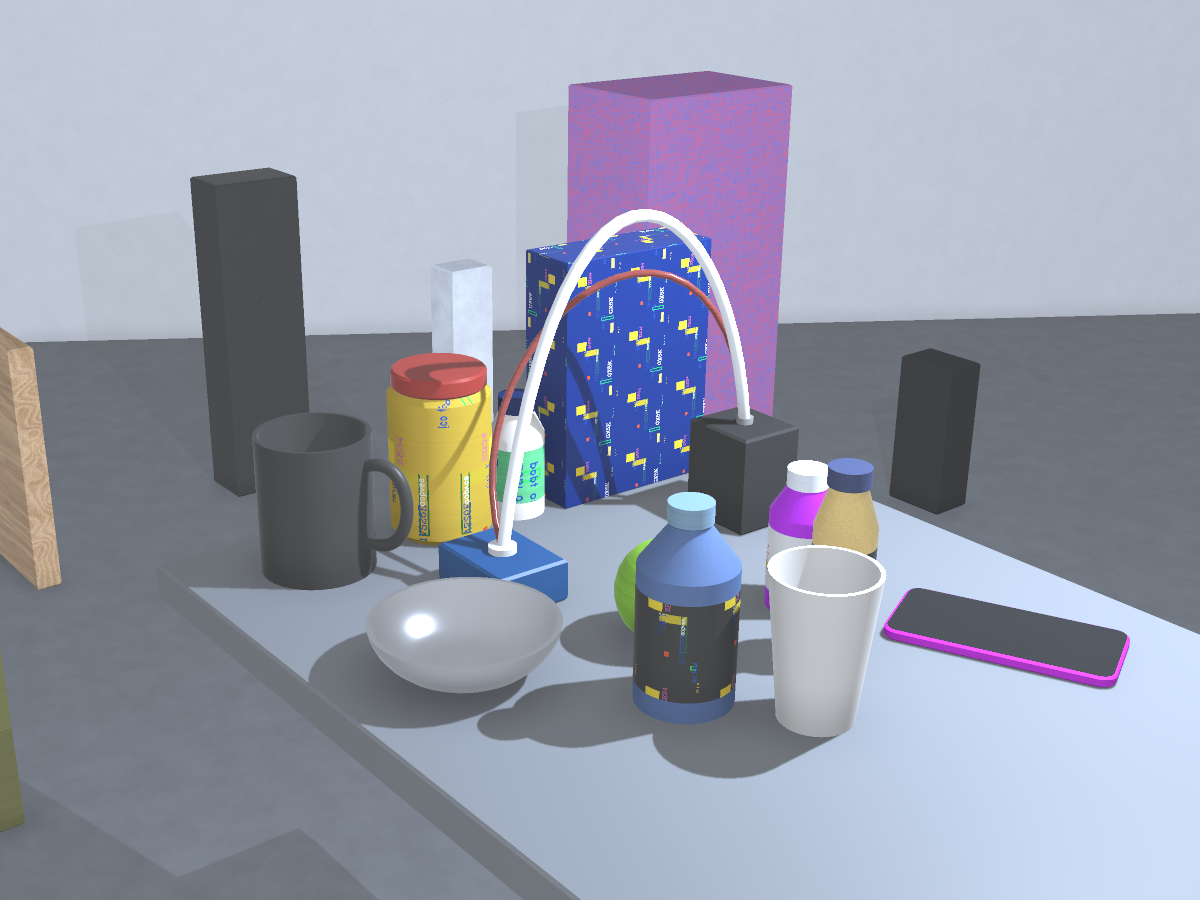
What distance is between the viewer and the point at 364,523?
114.4 cm

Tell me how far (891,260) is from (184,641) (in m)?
2.751

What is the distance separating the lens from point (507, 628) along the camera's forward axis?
1063mm

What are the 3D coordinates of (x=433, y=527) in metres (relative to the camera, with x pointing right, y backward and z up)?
(-0.130, -1.202, -0.061)

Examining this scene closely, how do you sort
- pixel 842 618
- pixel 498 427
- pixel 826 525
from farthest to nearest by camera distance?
pixel 498 427
pixel 826 525
pixel 842 618

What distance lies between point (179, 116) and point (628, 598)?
3669mm

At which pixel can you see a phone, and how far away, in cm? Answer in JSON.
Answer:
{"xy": [1009, 637], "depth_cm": 106.9}

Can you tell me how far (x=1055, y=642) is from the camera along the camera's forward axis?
41.87 inches

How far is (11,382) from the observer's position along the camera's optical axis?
2860mm

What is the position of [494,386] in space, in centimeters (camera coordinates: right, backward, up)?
(-28.9, -421.4, 17.4)

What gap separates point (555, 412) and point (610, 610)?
0.215 m

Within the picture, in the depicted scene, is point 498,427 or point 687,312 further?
point 687,312

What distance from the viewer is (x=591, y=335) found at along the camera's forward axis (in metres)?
1.245

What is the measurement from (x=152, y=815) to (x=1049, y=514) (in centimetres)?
207.1

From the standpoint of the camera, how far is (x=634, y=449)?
4.309 feet

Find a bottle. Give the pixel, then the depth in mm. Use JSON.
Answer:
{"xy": [686, 617], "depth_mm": 944}

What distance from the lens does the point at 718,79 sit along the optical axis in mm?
3728

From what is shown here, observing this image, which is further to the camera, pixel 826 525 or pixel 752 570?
pixel 752 570

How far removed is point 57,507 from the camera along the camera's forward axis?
11.150 ft
